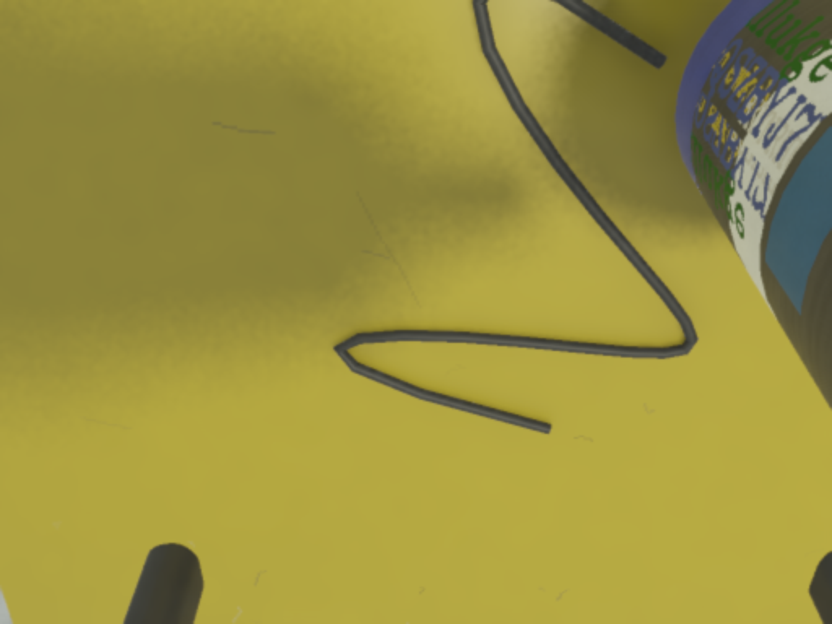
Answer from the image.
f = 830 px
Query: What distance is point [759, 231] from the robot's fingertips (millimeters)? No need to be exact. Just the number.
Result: 74
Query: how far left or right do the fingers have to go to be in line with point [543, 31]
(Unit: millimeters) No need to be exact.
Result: right by 15
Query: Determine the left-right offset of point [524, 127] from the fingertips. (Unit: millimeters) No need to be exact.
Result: right by 13
